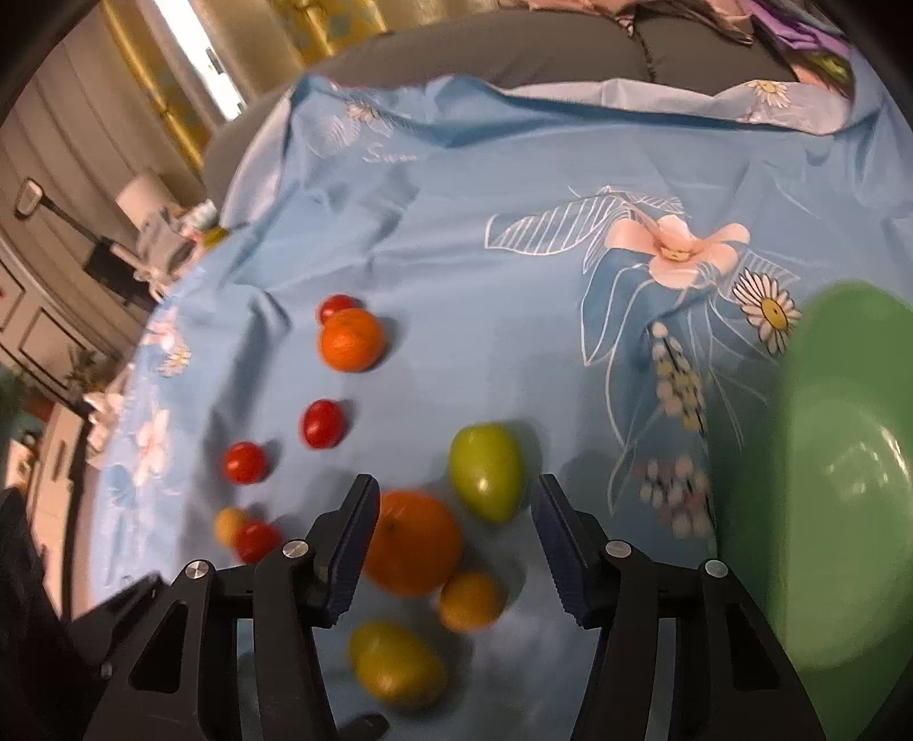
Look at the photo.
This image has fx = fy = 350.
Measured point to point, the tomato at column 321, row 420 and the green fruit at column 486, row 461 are four inches apart.
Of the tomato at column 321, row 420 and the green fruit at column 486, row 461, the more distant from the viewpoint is the tomato.
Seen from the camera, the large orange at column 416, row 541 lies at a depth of five inches.
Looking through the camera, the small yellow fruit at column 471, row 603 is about five inches away.
